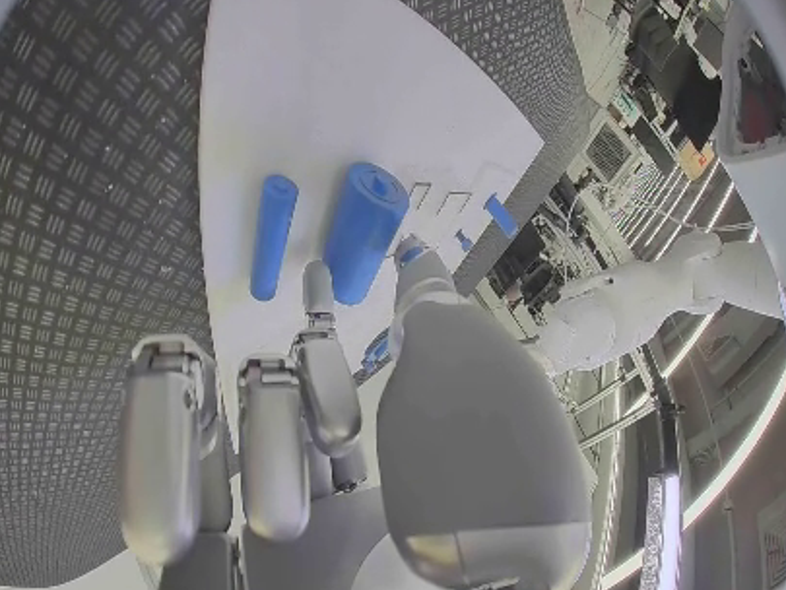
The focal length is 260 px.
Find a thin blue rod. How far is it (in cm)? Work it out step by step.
Position in the image: (272, 235)
Edge pixels: (258, 300), (282, 178)
Span in pixels = sqrt((282 - 258)^2 + (300 - 178)^2) = 124 px
Actual span ≈ 4.9 cm
Depth = focal length * actual span / span in pixels = 260 * 4.9 / 124 = 10.3 cm
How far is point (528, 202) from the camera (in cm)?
45.7
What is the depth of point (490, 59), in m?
0.120
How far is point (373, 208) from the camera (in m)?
0.115
